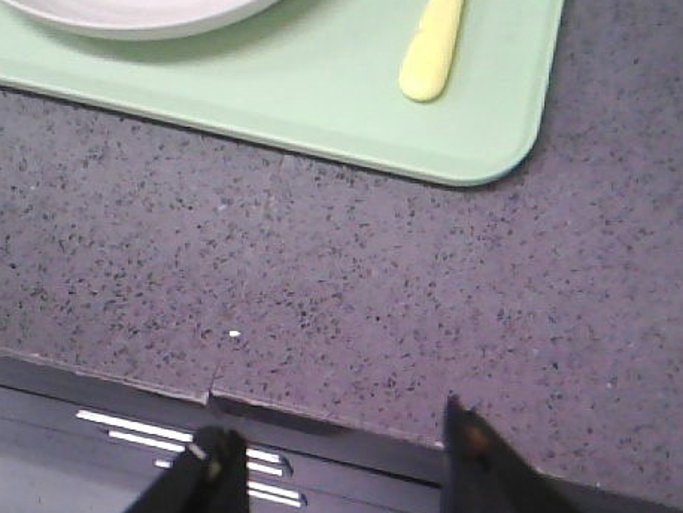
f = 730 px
Operator: How far off is point column 230, row 337 from whoever took this picture, in mm?
Robot: 309 mm
Operator: depth from camera for point column 321, row 227
Use mm.
Robot: 329 mm
Operator: Camera-to-point column 659, row 275 range, in mm?
Robot: 319 mm
